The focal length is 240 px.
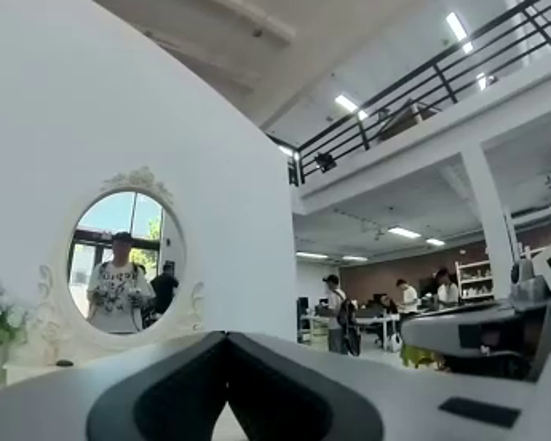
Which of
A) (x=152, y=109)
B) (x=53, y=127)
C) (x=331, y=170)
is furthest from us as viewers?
(x=331, y=170)

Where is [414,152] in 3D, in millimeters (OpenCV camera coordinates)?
(1503, -707, 2462)

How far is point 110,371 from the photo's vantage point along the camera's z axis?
0.198ft

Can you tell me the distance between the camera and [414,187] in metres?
3.25

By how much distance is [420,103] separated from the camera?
8.676ft

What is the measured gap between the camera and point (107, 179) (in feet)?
2.56

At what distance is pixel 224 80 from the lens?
4672 millimetres

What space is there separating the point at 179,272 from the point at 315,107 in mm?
4837

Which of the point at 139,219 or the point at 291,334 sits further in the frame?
the point at 291,334

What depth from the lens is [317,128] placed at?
5.37 meters

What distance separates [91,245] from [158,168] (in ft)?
1.39

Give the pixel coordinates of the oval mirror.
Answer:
[123, 262]

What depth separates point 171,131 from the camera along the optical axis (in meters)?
1.03

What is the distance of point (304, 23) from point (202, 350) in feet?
17.46

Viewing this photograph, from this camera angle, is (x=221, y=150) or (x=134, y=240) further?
(x=221, y=150)

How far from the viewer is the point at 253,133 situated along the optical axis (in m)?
1.44

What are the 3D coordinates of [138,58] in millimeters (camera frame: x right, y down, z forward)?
(-705, -892, 1017)

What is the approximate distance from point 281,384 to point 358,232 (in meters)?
5.08
